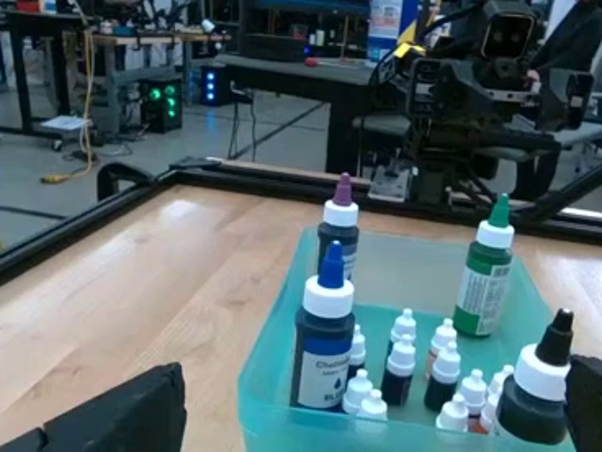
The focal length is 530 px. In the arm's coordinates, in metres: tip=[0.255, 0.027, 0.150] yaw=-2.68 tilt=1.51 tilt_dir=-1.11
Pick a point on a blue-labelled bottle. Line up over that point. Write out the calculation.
Blue-labelled bottle: at (323, 316)
Going straight down, the gripper lands: below the image
Error right in the image ~ -0.003 m
Error up in the image ~ 0.165 m
Image right, in the arm's axes = (cos(yaw), sin(yaw)) = (cos(-2.68), sin(-2.68)) = (-0.895, -0.445)
Image up, in the arm's axes = (-sin(yaw), cos(yaw)) = (0.445, -0.895)
Move = error right * image right + error up * image up = -0.003 * (-0.895, -0.445) + 0.165 * (0.445, -0.895) = (0.076, -0.146) m
Target = tip + move = (0.255, 0.027) + (0.076, -0.146) = (0.331, -0.119) m
Distance to move = sqrt(0.076**2 + (-0.146)**2) = 0.165 m
Lined up to begin with (within 0.02 m)? 0.165 >= 0.02, so no
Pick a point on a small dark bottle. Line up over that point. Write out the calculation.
Small dark bottle: at (530, 415)
Going straight down, the gripper lands: below the image
Error right in the image ~ 0.094 m
Error up in the image ~ 0.105 m
Image right, in the arm's axes = (cos(yaw), sin(yaw)) = (cos(-2.68), sin(-2.68)) = (-0.895, -0.445)
Image up, in the arm's axes = (-sin(yaw), cos(yaw)) = (0.445, -0.895)
Move = error right * image right + error up * image up = 0.094 * (-0.895, -0.445) + 0.105 * (0.445, -0.895) = (-0.037, -0.136) m
Target = tip + move = (0.255, 0.027) + (-0.037, -0.136) = (0.218, -0.109) m
Distance to move = sqrt((-0.037)**2 + (-0.136)**2) = 0.141 m
Lined up to begin with (within 0.02 m)? 0.141 >= 0.02, so no
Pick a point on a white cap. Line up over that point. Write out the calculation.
White cap: at (359, 387)
Going straight down, the gripper lands: below the image
Error right in the image ~ 0.022 m
Error up in the image ~ 0.159 m
Image right, in the arm's axes = (cos(yaw), sin(yaw)) = (cos(-2.68), sin(-2.68)) = (-0.895, -0.445)
Image up, in the arm's axes = (-sin(yaw), cos(yaw)) = (0.445, -0.895)
Move = error right * image right + error up * image up = 0.022 * (-0.895, -0.445) + 0.159 * (0.445, -0.895) = (0.051, -0.152) m
Target = tip + move = (0.255, 0.027) + (0.051, -0.152) = (0.306, -0.125) m
Distance to move = sqrt(0.051**2 + (-0.152)**2) = 0.160 m
Lined up to begin with (within 0.02 m)? 0.160 >= 0.02, so no
